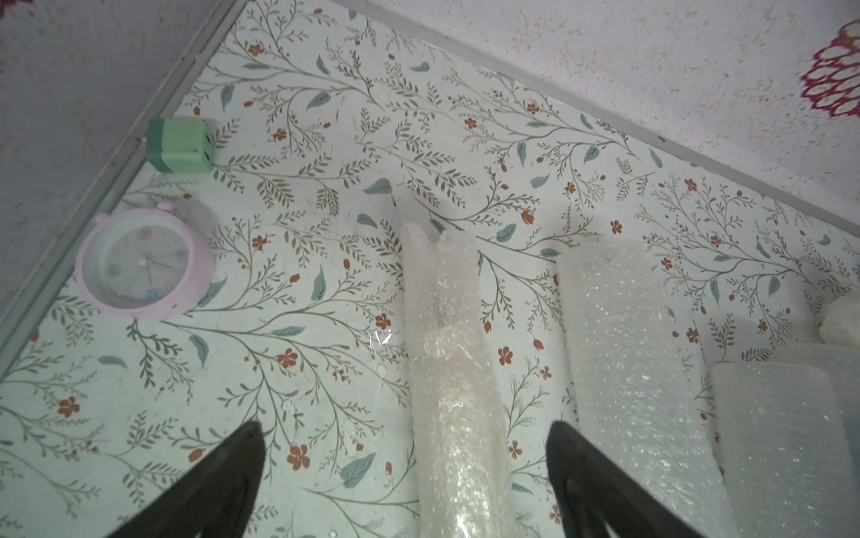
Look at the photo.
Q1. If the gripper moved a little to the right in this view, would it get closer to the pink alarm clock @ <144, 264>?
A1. no

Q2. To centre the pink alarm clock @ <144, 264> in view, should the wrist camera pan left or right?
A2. left

